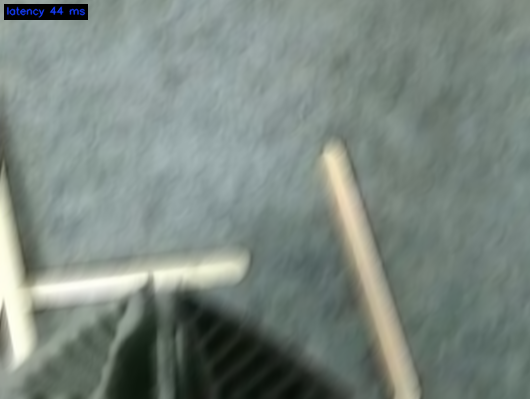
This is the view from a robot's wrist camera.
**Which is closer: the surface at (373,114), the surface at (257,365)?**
the surface at (257,365)

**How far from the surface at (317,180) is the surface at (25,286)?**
3.0 inches

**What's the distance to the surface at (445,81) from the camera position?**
8.1 inches

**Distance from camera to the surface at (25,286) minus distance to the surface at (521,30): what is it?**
-1.3 inches

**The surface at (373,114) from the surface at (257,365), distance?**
4.1 inches

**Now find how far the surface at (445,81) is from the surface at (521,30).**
1.1 inches

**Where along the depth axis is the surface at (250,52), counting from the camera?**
7.9 inches

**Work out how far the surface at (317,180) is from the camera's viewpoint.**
7.6 inches

